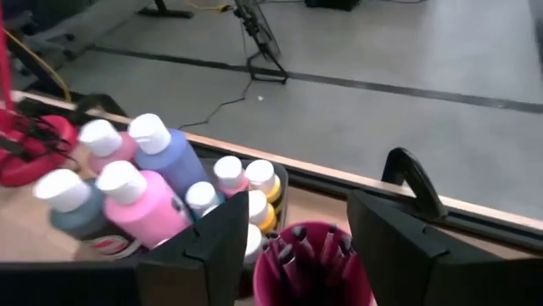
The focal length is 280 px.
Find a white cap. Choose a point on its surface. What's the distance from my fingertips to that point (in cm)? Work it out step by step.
Where the fingertips would meet: at (303, 199), depth ≈ 10.9 cm
White cap: at (148, 130), depth ≈ 23.1 cm
Forward = object depth − fingertip depth = 23.1 − 10.9 = 12.2 cm
Right of the fingertips ≈ -12.0 cm
Down from the fingertips ≈ -3.7 cm
Total distance = √(forward² + right² + down²) = √(12.2² + (-12.0)² + (-3.7)²) = 17.5 cm
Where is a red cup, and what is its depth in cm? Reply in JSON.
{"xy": [268, 290], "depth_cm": 19.0}
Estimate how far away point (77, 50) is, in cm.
271.5
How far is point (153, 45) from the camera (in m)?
2.560
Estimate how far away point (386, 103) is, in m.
1.643
